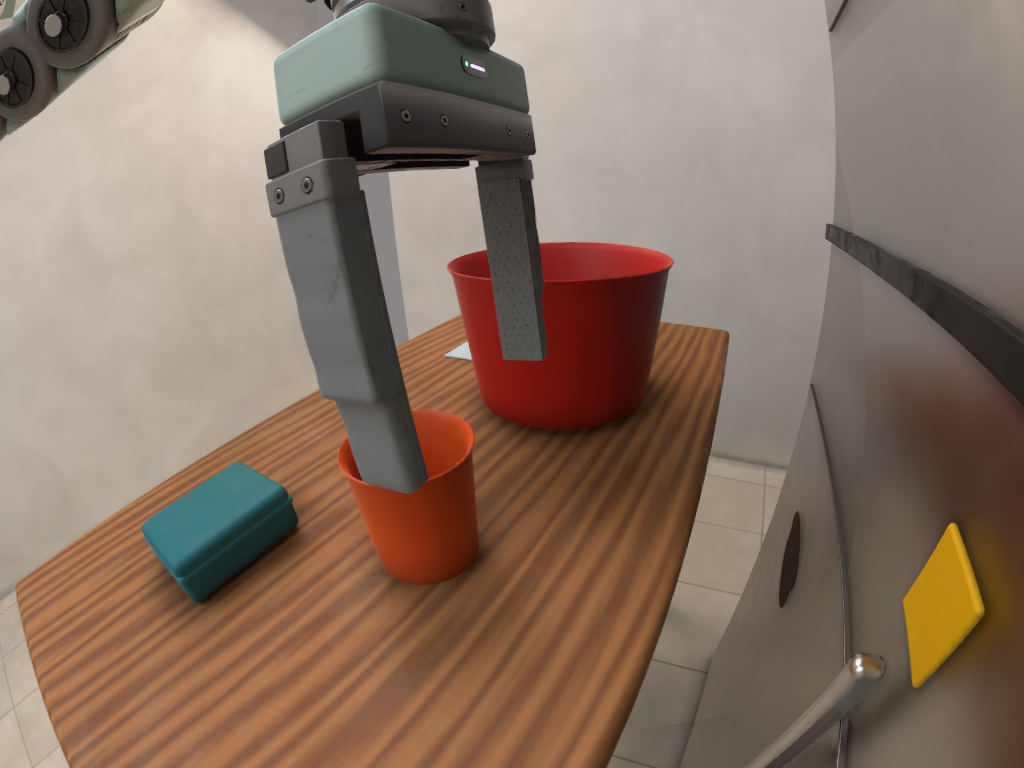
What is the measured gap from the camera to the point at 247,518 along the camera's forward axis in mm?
344

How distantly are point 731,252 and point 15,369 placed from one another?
2901mm

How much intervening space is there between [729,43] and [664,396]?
4.640ft

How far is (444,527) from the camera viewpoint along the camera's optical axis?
31.6 cm

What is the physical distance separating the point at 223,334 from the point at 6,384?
119.1cm

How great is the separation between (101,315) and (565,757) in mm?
2263

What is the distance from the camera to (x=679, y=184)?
1.448 meters

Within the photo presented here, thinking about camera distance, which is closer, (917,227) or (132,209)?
(917,227)

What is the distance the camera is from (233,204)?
1907 millimetres

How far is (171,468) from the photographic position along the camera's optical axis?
1.813 meters

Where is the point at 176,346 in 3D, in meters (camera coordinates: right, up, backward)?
(-1.642, 0.184, -1.780)

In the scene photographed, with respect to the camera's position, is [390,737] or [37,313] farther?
[37,313]

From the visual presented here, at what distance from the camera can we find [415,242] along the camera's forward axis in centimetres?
211.0

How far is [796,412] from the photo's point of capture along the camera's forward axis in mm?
1556

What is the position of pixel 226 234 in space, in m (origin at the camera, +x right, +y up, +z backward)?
(-1.471, 0.770, -1.915)

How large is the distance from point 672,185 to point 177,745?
1805mm

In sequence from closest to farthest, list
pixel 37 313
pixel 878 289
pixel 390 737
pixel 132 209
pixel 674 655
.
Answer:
pixel 390 737, pixel 878 289, pixel 674 655, pixel 37 313, pixel 132 209

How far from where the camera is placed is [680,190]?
1456 millimetres

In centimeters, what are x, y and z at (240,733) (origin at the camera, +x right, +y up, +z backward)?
(-18.3, -23.5, -20.0)

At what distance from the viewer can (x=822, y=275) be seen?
131.6 centimetres

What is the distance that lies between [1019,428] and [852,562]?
230 millimetres

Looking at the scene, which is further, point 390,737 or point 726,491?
point 726,491

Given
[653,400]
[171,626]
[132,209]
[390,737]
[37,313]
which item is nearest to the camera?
[390,737]
